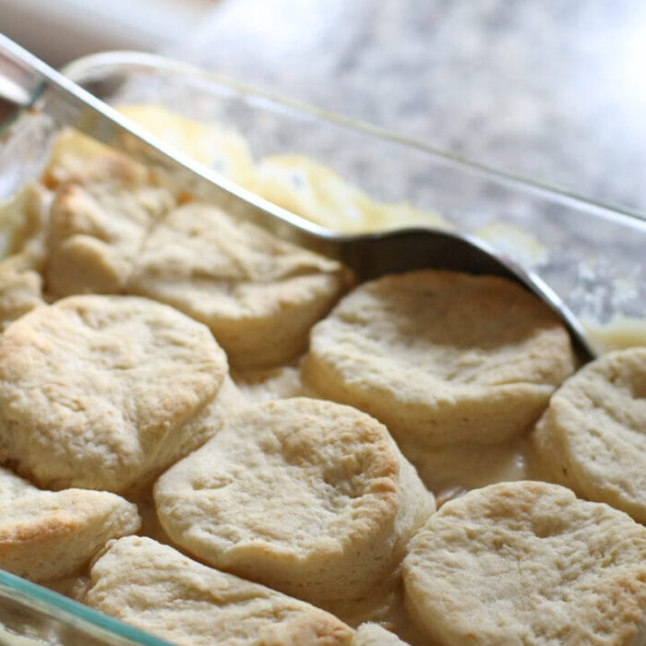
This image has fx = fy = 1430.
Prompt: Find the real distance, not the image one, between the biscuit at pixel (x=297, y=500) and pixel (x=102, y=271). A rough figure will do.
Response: Roughly 10 cm

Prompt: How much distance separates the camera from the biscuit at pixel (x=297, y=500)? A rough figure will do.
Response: Roughly 33 cm

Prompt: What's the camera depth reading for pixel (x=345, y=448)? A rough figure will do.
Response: Roughly 34 cm

